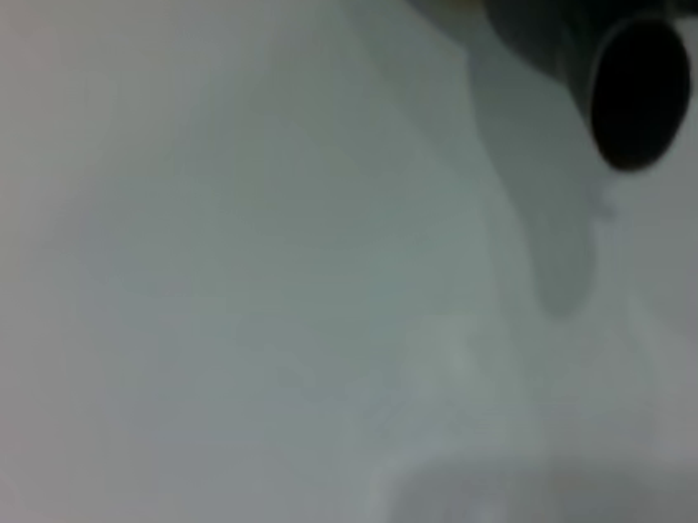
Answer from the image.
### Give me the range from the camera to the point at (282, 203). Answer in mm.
192

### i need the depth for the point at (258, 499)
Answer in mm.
182

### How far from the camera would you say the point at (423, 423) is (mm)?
192

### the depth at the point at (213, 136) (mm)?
191

